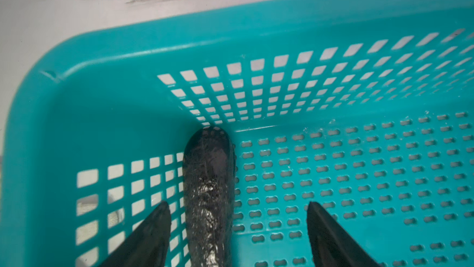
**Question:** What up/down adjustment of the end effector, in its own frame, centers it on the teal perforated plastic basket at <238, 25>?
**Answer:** up: 8.3 cm

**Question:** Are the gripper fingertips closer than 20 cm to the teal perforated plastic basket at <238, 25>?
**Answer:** yes

